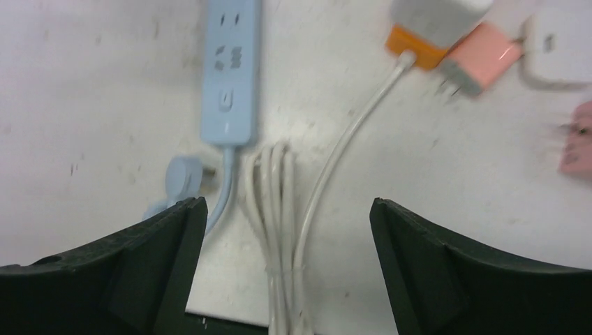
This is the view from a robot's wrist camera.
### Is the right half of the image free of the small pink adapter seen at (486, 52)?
No.

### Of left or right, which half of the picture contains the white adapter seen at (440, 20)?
Right.

